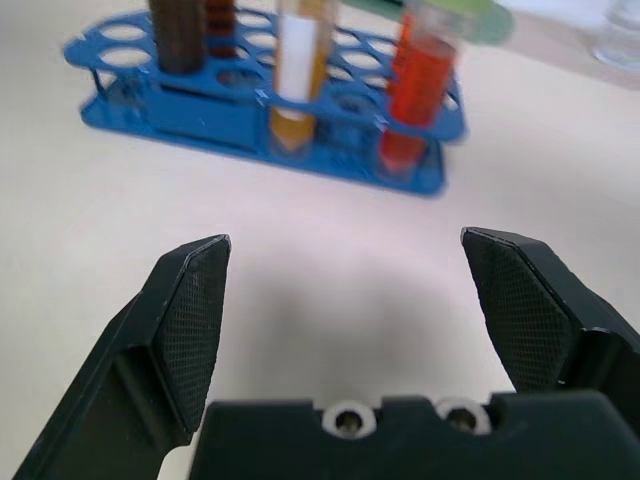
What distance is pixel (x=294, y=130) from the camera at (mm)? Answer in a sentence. Measured from the camera, pixel (x=294, y=130) is 239 mm away.
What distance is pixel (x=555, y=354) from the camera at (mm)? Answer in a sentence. Measured from the camera, pixel (x=555, y=354) is 66 mm away.
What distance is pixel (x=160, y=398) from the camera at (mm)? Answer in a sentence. Measured from the camera, pixel (x=160, y=398) is 65 mm away.
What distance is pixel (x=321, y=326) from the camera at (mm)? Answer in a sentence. Measured from the camera, pixel (x=321, y=326) is 175 mm away.
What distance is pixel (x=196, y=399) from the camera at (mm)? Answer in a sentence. Measured from the camera, pixel (x=196, y=399) is 75 mm away.
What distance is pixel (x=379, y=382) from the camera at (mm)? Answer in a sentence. Measured from the camera, pixel (x=379, y=382) is 159 mm away.
